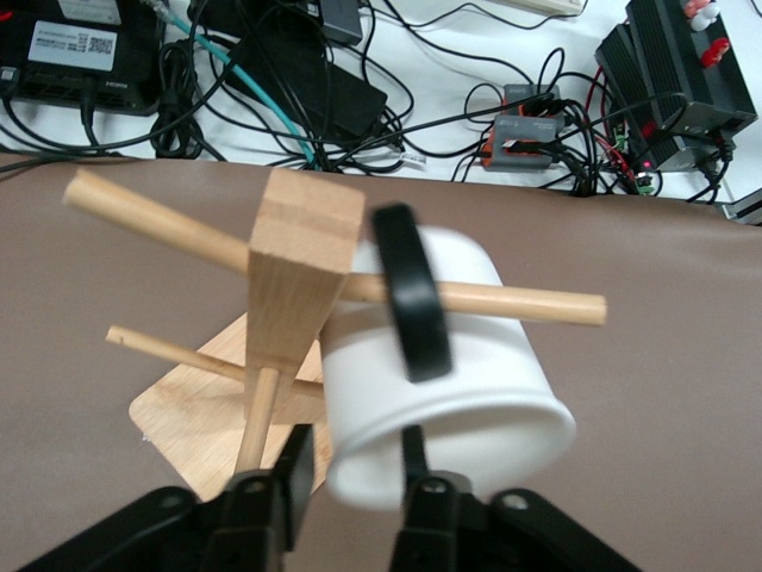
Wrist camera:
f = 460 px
[request] Estimate how far the cup at (493, 420) sits to the left or right of the gripper tips. Tell me briefly.
[reply] Maybe 5.6 cm to the right.
[request] How far above or below the gripper's pointing line does the cup at (493, 420) sit in the in-hand camera? Tell me briefly.
[reply] Should be 0.5 cm up.
[request] How far forward until the jaws are level with the cup at (493, 420)? Tell me briefly.
[reply] 3.1 cm.
